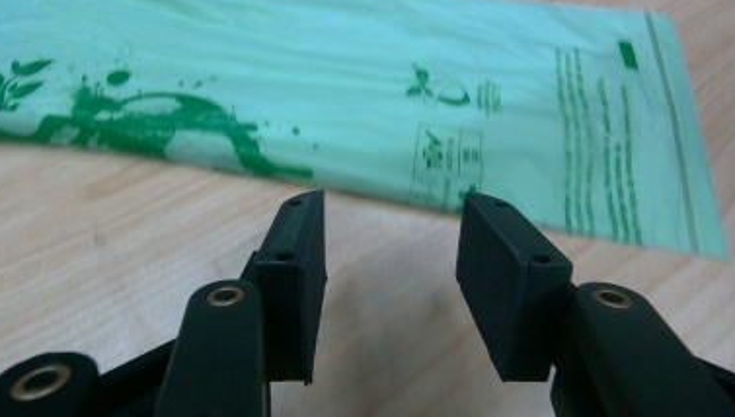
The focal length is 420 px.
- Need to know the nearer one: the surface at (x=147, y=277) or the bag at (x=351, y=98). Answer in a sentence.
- I'd say the surface at (x=147, y=277).
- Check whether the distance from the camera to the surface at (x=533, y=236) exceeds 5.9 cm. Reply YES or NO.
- YES.
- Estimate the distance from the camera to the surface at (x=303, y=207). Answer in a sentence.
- It's 9.4 cm away.
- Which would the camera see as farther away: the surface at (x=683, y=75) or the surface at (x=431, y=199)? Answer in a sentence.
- I think the surface at (x=683, y=75).
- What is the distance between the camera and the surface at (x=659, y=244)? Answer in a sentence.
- That's 12.5 cm.
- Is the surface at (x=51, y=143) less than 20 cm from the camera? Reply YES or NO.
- YES.
